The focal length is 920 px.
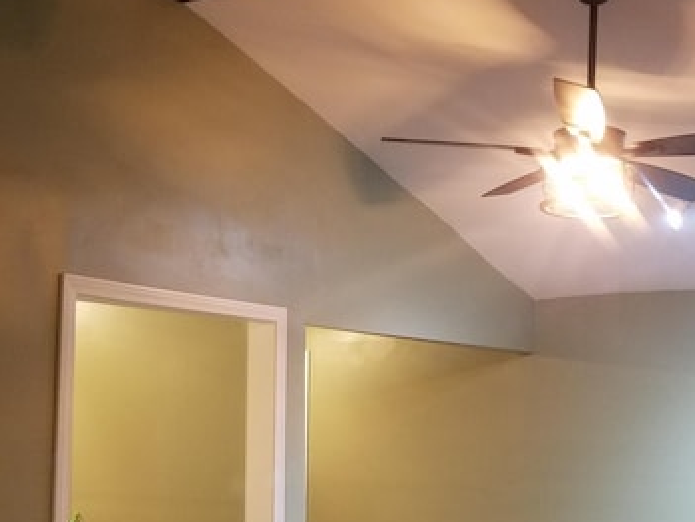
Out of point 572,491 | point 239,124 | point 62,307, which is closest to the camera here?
point 62,307

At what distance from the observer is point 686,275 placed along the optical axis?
5.11 metres

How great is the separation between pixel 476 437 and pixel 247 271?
2.88 m

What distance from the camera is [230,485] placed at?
3893 mm

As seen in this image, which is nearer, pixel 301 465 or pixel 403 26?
pixel 403 26

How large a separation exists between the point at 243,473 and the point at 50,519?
45.1 inches

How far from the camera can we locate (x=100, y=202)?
3.07m

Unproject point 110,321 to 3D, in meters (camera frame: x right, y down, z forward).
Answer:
(-1.06, 0.28, 4.29)

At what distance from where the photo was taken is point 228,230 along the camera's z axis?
3533mm

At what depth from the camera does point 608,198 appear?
2.57 m

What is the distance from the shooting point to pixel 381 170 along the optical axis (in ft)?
14.3

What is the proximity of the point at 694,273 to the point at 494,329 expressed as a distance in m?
1.18

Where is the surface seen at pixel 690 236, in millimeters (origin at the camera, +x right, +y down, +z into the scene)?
(1757, -132, 4606)

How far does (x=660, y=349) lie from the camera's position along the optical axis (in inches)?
211

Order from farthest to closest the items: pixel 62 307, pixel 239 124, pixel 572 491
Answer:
pixel 572 491
pixel 239 124
pixel 62 307

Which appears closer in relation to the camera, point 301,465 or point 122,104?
point 122,104

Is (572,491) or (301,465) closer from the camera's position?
(301,465)

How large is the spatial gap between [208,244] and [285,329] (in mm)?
521

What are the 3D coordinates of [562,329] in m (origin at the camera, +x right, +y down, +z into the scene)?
(1.36, 0.43, 5.74)

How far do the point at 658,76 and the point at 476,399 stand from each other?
3.22 meters

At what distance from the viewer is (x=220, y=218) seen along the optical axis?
138 inches

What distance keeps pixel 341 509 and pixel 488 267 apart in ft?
7.18

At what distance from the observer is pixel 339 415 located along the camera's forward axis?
21.4 feet
